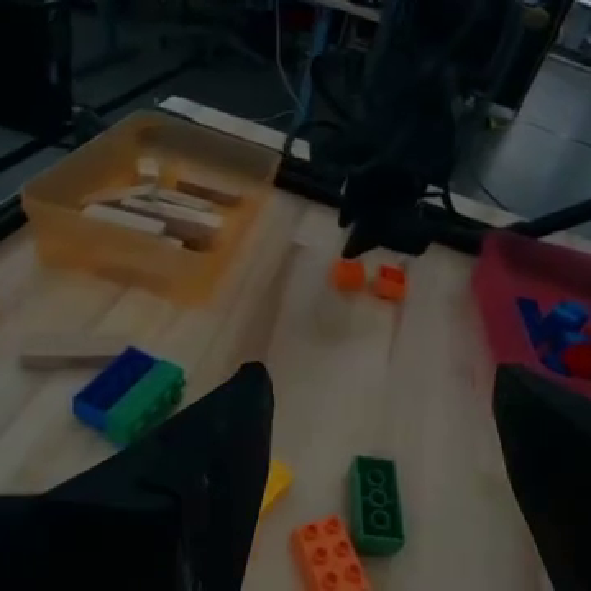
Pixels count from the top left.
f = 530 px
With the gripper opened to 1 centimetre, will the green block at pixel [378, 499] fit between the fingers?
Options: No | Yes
No
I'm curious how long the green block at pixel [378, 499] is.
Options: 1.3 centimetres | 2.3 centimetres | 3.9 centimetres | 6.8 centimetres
6.8 centimetres
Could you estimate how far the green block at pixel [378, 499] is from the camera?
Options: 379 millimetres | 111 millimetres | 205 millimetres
379 millimetres
